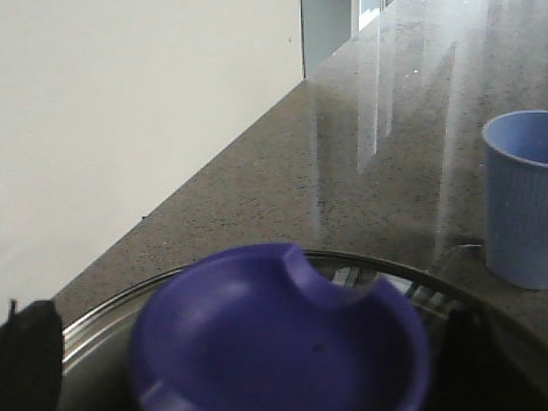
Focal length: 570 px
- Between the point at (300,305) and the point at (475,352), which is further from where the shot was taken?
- The point at (300,305).
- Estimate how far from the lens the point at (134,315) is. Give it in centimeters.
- 20.8 cm.
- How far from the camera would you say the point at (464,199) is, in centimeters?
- 51.0 cm.
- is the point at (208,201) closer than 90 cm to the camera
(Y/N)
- Y.
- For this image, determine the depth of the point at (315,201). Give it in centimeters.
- 52.0 cm.
